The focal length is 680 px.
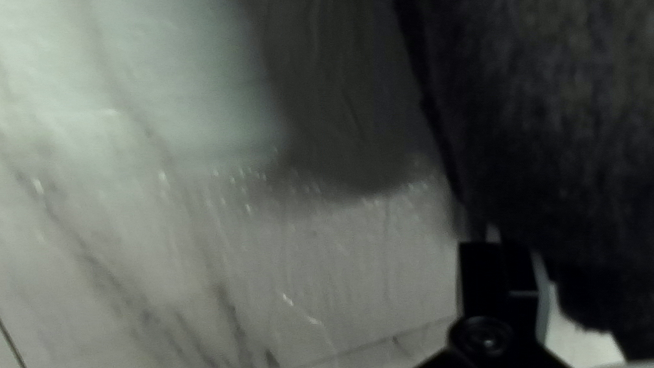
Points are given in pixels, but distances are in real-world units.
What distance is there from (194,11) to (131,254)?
0.058 metres

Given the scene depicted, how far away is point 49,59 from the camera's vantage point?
141 millimetres

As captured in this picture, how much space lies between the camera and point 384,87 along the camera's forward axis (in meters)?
0.160

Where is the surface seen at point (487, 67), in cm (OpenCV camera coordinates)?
(2.1, -1.5, 8.8)

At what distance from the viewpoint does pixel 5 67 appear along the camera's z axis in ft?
0.460

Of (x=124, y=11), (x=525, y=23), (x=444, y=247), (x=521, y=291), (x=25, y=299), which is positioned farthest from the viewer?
(x=444, y=247)

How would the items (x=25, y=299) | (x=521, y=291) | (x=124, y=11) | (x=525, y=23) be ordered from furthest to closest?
(x=25, y=299), (x=124, y=11), (x=521, y=291), (x=525, y=23)

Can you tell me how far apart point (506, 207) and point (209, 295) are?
9.8 centimetres

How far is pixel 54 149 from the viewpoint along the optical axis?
5.88 inches

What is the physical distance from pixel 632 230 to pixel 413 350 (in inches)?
4.67

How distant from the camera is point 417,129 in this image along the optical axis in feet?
0.547

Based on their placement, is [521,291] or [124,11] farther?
[124,11]

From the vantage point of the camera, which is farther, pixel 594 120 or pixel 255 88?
pixel 255 88

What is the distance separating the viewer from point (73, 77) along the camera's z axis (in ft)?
0.471

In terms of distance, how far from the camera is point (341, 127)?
16.2 centimetres

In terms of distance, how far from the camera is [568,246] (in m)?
0.095

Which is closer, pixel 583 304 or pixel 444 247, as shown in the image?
pixel 583 304

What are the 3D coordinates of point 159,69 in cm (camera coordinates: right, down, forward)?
(-3.3, -2.3, 14.7)

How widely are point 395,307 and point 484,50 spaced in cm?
11.6

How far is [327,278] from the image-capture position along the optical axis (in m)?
0.180

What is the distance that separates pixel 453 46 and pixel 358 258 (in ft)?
0.321

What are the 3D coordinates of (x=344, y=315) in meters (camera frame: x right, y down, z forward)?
(0.005, 0.036, 0.188)
